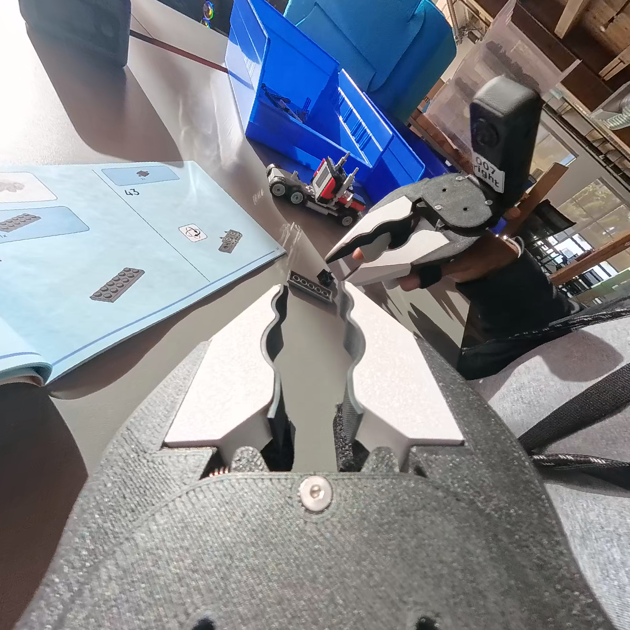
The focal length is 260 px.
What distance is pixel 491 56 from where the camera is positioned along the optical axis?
51.31 inches

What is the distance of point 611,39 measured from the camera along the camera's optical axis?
4.449 m

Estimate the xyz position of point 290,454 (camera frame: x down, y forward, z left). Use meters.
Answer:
(0.082, 0.155, 0.015)

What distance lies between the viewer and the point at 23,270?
0.128 m

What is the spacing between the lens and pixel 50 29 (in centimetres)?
23.6

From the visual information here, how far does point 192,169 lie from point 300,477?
0.285m

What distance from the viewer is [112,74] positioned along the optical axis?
0.264 meters

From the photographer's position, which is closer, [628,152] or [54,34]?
[54,34]

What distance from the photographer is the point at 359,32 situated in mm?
529

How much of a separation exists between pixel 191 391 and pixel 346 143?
0.524 metres

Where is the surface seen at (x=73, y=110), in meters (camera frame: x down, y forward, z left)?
(-0.161, 0.209, 0.191)

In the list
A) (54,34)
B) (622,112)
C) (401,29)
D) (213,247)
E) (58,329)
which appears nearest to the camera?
(58,329)

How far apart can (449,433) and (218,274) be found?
0.179m

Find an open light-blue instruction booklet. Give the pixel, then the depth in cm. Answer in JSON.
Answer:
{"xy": [119, 245], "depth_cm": 16.6}

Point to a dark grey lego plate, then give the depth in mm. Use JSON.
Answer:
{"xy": [309, 289], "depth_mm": 245}

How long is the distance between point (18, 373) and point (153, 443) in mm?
76

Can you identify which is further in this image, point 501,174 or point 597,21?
point 597,21

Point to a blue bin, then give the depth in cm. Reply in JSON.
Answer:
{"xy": [306, 102], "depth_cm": 56.2}

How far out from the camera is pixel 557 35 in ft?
16.003

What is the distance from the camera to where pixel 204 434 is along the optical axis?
0.064m
